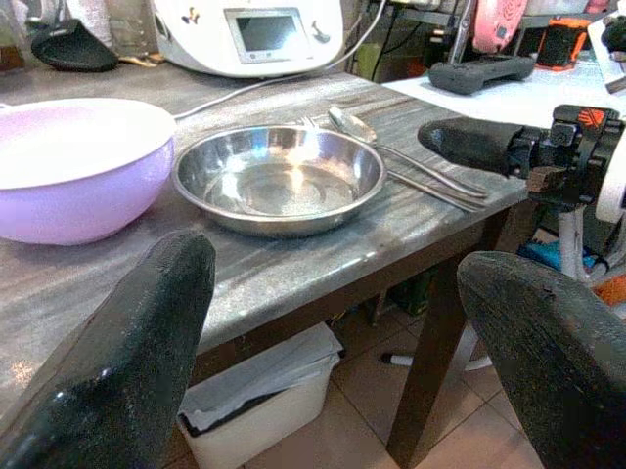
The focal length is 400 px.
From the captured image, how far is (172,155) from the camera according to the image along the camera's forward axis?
0.847 ft

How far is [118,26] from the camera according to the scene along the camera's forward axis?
66.0 centimetres

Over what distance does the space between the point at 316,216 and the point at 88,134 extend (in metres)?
0.192

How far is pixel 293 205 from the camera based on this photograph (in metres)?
0.315

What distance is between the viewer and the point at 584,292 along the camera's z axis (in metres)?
0.072

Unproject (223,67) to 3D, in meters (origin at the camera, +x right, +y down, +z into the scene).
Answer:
(-0.130, -0.230, 0.545)

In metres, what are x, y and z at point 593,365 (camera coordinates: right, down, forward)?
(0.043, 0.020, 0.061)

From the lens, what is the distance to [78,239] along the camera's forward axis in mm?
232

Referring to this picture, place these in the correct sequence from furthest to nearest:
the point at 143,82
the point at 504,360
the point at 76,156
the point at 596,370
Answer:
the point at 143,82 > the point at 76,156 > the point at 504,360 > the point at 596,370

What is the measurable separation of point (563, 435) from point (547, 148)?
19.6 centimetres

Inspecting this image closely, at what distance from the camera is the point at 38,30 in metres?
0.573

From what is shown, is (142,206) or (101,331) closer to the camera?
(101,331)

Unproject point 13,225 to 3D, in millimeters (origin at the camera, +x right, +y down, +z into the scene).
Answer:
(-161, -5, 208)

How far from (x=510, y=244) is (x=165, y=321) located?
1.522ft

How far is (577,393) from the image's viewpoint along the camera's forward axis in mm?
63

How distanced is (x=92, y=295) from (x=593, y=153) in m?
0.282

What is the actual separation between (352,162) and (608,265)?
77.4 centimetres

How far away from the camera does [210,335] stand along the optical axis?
0.210 meters

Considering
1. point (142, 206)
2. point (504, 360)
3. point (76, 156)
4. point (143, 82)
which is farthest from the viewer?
point (143, 82)

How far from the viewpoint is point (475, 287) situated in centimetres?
9.5

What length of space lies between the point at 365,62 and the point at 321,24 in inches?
12.81

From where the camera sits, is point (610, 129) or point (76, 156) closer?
point (610, 129)

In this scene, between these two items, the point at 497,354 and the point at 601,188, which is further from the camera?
the point at 601,188
